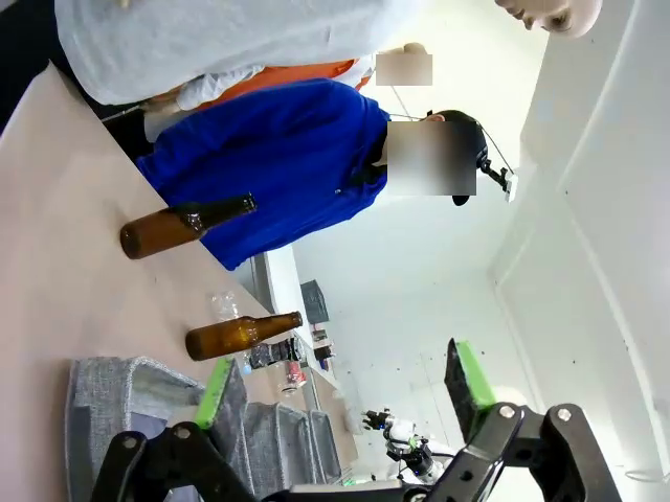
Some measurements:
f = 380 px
Between point column 303, row 227 and point column 499, row 339, the nearer to the camera turns out to be point column 303, row 227.
Between point column 387, row 22 and point column 272, row 151, the nearer to the camera turns out to be point column 387, row 22.
Between point column 48, row 31 and point column 173, row 101, the nearer to the camera turns out to be point column 48, row 31.
Between point column 387, row 22 and point column 272, row 151, the distance is 16.4 inches.
Looking through the camera, point column 338, row 361 is about 127.5 inches away.
The Euclidean distance from point column 173, row 101 to point column 499, row 339 measures 123.1 inches.
The vector from point column 338, row 361 to point column 303, row 227 has a length of 97.3 inches.
